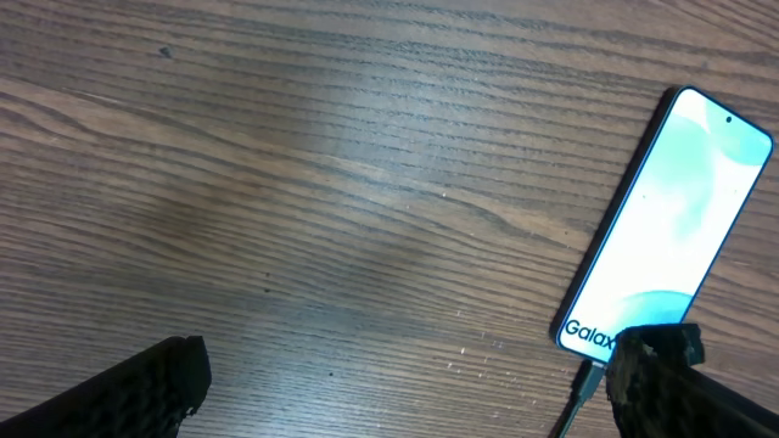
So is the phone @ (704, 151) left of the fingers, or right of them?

right

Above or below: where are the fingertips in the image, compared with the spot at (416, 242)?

below

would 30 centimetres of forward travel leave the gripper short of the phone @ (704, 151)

no

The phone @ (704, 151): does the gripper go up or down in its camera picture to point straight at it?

up

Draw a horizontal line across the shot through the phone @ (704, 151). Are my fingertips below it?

yes

